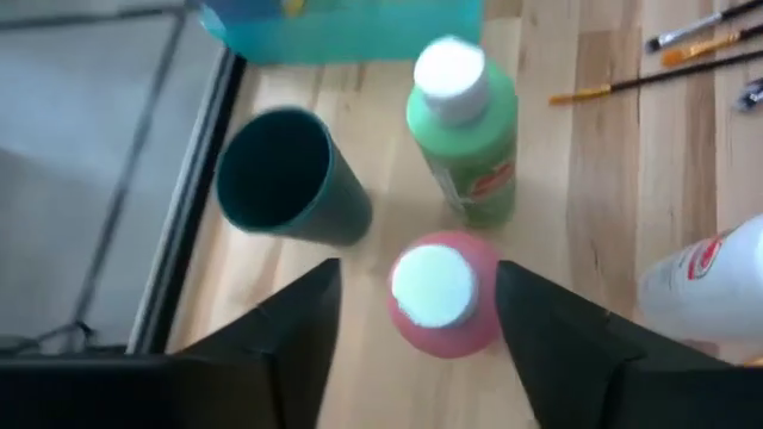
[request] Dragging both straight at the camera, does the dark teal cup reach it after the pink bottle located at (441,296)? Answer in JSON.
[reply] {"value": "yes"}
[request] If a tool sweeps the pink bottle located at (441,296) rightward in the camera image, does the pink bottle located at (441,296) get closer to the dark teal cup? Answer in JSON.
[reply] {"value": "no"}
[request] If a cord tied at the lens exactly reached the pink bottle located at (441,296), would it be too short for the dark teal cup? Answer in JSON.
[reply] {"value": "yes"}
[request] If a vertical line is drawn on the image halfway between the pink bottle located at (441,296) and the dark teal cup, is the pink bottle located at (441,296) to its right or left? Answer in JSON.
[reply] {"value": "right"}
